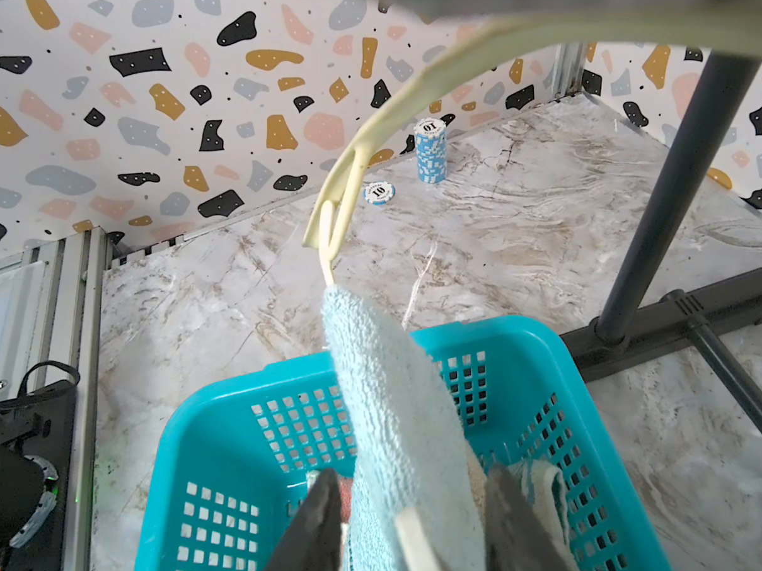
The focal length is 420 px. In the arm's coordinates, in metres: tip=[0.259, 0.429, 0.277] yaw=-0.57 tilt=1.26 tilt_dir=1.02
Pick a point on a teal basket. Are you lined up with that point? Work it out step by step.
Teal basket: pixel (260, 427)
Going straight down, the gripper lands: below the image
Offset right in the image ≈ -0.118 m
Offset up in the image ≈ 0.095 m
Image right, in the arm's axes = (cos(yaw), sin(yaw)) = (cos(-0.57), sin(-0.57)) = (0.842, -0.540)
Image up, in the arm's axes = (-sin(yaw), cos(yaw)) = (0.540, 0.842)
Move = offset right * image right + offset up * image up = -0.118 * (0.842, -0.540) + 0.095 * (0.540, 0.842) = (-0.048, 0.144) m
Target = tip + move = (0.259, 0.429) + (-0.048, 0.144) = (0.211, 0.573) m
Distance to move = sqrt((-0.048)^2 + 0.144^2) = 0.152 m
Lined up (within 0.02 m)? 0.152 >= 0.02, so no
